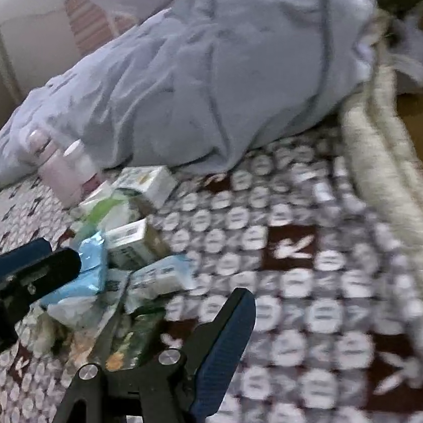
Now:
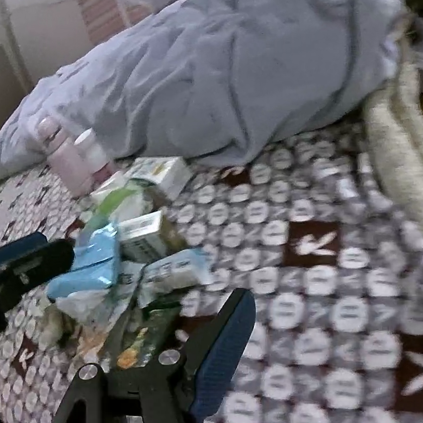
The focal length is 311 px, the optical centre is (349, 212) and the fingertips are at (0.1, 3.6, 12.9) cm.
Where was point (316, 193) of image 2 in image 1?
[294, 198]
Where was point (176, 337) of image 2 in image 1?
[161, 340]
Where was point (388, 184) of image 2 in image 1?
[362, 187]
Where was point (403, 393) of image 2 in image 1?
[375, 392]
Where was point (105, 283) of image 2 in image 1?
[93, 290]
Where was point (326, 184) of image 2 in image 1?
[303, 188]
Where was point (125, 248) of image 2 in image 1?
[113, 256]
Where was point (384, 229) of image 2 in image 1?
[358, 231]
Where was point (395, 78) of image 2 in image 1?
[370, 81]
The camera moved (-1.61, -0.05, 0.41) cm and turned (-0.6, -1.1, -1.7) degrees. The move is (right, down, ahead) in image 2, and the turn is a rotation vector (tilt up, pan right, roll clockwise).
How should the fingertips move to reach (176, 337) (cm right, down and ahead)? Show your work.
Match in image 1: (161, 340)
Lens distortion: too large to triangulate
Depth by eye ≈ 21.6 cm
Right of the camera ≈ -14.5 cm
Down from the camera ≈ 10.5 cm
From the fingertips = (right, down, depth) - fingertips = (-14.5, 10.5, 21.6) - (0.1, 3.6, 12.9) = (-14.6, 6.9, 8.7) cm
If I closed now, would that point be between the fingertips? no
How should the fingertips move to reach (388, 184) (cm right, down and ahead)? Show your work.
Match in image 1: (362, 187)
Lens distortion: small
Corrected for the turn = (362, 187) rotated by (0.6, 1.1, 1.7) degrees = (369, 184)
Parallax in x = 369 - 388 = -19 px
Pixels from centre = 369 - 349 = 20 px
Depth = (focal length · move right - pixels from centre · move ahead) / parallax = (311 · (-1.61) - 20 · 0.41) / (-19) = (-500.71 - 8.2) / (-19) = -508.91 / (-19) = 26.8 cm
Right of the camera = (x - centre x) · depth / focal length = (388 - 349) · 26.8 / 311 = 3.4 cm
Down from the camera = (y - centre y) · depth / focal length = (184 - 212) · 26.8 / 311 = -2.4 cm
From the fingertips = (right, down, depth) - fingertips = (3.4, -2.4, 26.8) - (0.1, 3.6, 12.9) = (3.3, -6.0, 13.9) cm
If I closed now, would that point be between the fingertips? no
